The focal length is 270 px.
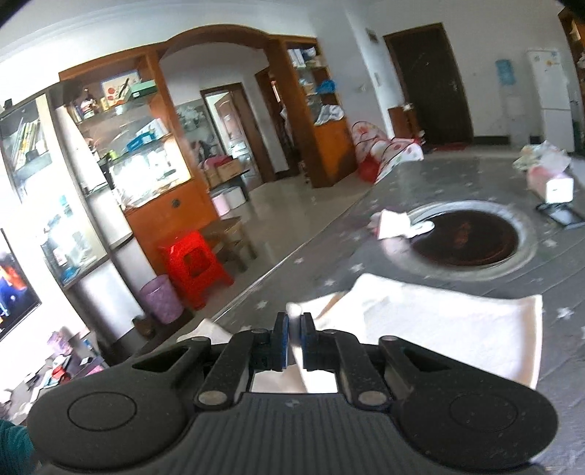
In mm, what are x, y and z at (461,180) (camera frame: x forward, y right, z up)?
(665, 498, 213)

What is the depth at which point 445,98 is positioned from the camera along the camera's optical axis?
10.714 feet

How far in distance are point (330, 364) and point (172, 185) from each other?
2.305m

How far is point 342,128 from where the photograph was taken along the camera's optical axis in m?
3.568

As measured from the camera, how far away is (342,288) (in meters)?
0.439

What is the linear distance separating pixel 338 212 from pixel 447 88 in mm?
2962

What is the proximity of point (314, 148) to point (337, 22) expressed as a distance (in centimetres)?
201.2

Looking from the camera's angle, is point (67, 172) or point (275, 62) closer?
point (67, 172)

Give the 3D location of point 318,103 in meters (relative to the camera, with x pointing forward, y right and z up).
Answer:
(3.461, 0.382, 2.127)

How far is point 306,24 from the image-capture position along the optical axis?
2.922m

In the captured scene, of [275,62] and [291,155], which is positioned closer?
[275,62]

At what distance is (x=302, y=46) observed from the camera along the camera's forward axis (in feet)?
9.897

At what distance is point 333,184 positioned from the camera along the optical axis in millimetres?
3550

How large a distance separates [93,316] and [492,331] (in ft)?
6.380

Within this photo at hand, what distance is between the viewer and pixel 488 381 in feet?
0.164

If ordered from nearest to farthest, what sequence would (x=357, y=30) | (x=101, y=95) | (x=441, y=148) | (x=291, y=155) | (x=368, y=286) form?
1. (x=368, y=286)
2. (x=101, y=95)
3. (x=357, y=30)
4. (x=441, y=148)
5. (x=291, y=155)

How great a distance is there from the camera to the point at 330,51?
3.103 metres

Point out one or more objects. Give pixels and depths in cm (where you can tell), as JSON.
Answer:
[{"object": "small pink packet", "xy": [391, 225], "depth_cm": 51.7}, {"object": "garment", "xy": [439, 329], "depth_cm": 28.5}, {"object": "red stool", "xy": [197, 266], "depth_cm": 189.0}, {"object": "pink-and-white box", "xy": [548, 183]}]
